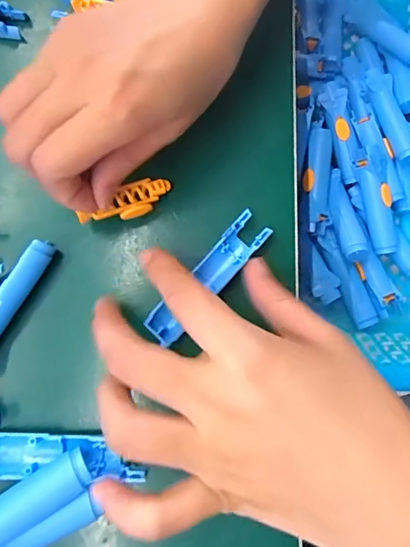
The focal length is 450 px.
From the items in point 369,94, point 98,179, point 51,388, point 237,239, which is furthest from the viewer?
point 369,94

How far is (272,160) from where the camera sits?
254mm

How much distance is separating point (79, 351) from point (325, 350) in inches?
5.87

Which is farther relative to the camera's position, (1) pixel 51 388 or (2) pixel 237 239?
(1) pixel 51 388

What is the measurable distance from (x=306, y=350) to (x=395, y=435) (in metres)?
0.043

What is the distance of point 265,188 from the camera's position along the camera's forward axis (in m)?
0.251

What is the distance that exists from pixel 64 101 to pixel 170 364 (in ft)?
0.380

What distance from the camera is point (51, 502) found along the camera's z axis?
0.221 m

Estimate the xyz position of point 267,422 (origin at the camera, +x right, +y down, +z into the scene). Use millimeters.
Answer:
(24, 51, 172)

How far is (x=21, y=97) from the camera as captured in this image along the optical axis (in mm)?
193

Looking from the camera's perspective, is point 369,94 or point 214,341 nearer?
point 214,341

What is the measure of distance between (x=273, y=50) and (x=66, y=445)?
239 mm

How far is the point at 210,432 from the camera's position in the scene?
0.181 m

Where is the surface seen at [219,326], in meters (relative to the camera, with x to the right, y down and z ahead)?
(0.007, 0.019, 0.187)

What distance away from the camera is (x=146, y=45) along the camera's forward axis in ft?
0.585

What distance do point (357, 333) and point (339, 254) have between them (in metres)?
0.056

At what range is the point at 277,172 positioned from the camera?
0.826ft

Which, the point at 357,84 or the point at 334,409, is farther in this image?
the point at 357,84

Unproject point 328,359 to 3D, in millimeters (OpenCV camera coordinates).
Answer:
(50, 32, 181)

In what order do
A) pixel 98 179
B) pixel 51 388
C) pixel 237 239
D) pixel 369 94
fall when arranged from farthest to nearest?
pixel 369 94
pixel 51 388
pixel 237 239
pixel 98 179

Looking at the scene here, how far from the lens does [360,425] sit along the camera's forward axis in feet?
0.564

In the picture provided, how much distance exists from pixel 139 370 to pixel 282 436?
2.35 inches

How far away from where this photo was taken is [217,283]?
0.233 m
